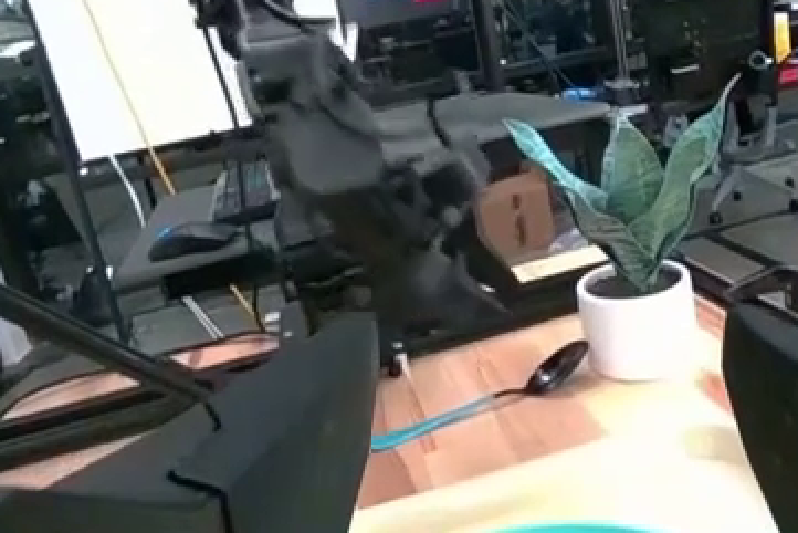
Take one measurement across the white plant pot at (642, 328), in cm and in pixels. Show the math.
Actual span ~ 9.5 cm
Edge pixels: (581, 326), (696, 318)
Span in pixels = sqrt((696 - 581)**2 + (326 - 318)**2) = 115 px
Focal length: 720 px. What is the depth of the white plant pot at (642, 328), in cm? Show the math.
Depth = focal length * actual span / span in pixels = 720 * 9.5 / 115 = 59.5 cm
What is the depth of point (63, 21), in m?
2.728
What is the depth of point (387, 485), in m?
0.512
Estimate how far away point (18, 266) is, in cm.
330.9
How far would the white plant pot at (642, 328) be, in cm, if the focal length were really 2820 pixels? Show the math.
Depth = focal length * actual span / span in pixels = 2820 * 9.5 / 115 = 233.0 cm
